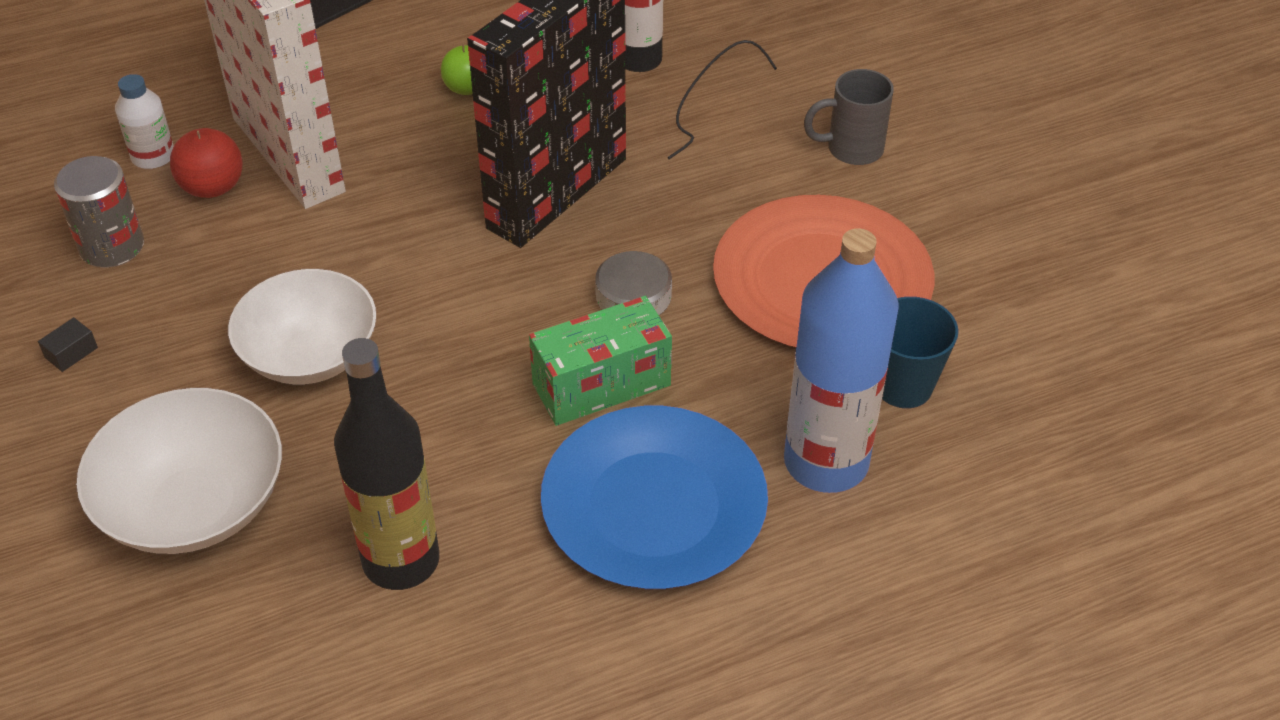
<question>Report the depth value at the bowl at (x=300, y=324). Report lengths in meters.</question>
<answer>approx. 1.72 m</answer>
<question>camera to the point at (x=139, y=138) distance pls
Report lengths in meters.</question>
<answer>approx. 1.86 m</answer>
<question>How far does the camera sit from the mug at (x=856, y=117) in meters?</question>
<answer>approx. 1.85 m</answer>
<question>How far is the box at (x=601, y=360) from me, looking through this camera in meters?</question>
<answer>approx. 1.59 m</answer>
<question>Does the point at (x=258, y=132) appear deeper in the image than the point at (x=855, y=484)? Return a boolean.</question>
<answer>true</answer>
<question>The can at (x=99, y=211) is how far from the camera in meters?</question>
<answer>approx. 1.72 m</answer>
